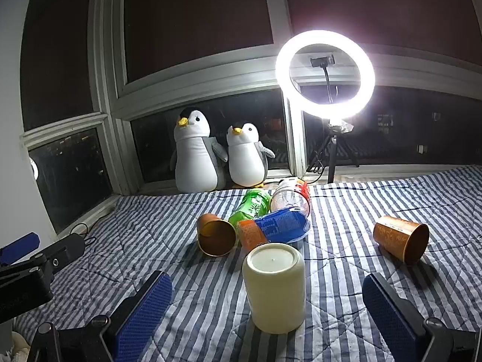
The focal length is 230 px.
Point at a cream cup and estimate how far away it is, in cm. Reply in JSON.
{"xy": [275, 287], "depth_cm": 22.9}
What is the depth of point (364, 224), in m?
0.453
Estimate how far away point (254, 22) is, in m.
0.572
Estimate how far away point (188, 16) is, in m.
0.574
